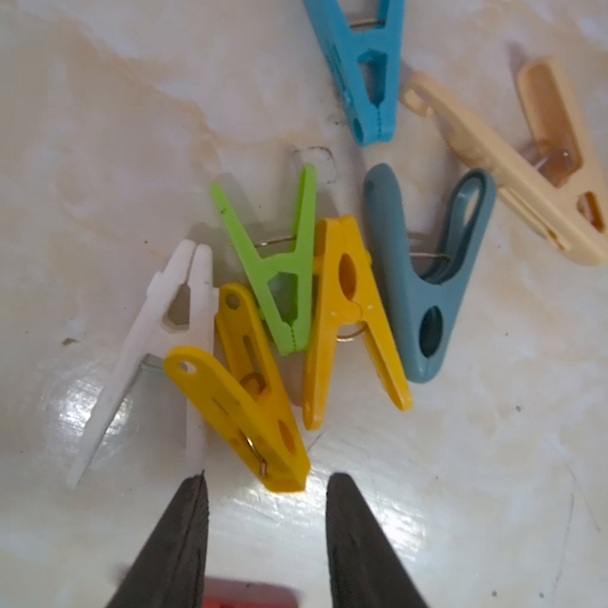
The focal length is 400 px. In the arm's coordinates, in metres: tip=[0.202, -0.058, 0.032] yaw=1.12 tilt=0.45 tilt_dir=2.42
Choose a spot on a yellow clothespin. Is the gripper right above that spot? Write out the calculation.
Yellow clothespin: pixel (242, 404)
Where the gripper would land: (253, 480)
Gap right in the image ≈ -0.003 m
Gap up in the image ≈ 0.023 m
Image right, in the arm's axes = (cos(yaw), sin(yaw)) = (cos(1.12), sin(1.12)) = (0.436, 0.900)
Image up, in the arm's axes = (-sin(yaw), cos(yaw)) = (-0.900, 0.436)
Move = gap right × image right + gap up × image up = -0.003 × (0.436, 0.900) + 0.023 × (-0.900, 0.436) = (-0.022, 0.007) m
New position = tip + move = (0.202, -0.058) + (-0.022, 0.007) = (0.180, -0.051) m
Distance to move = √((-0.022)² + 0.007²) = 0.023 m
Lined up (within 0.02 m)? 0.023 ≥ 0.02, so no
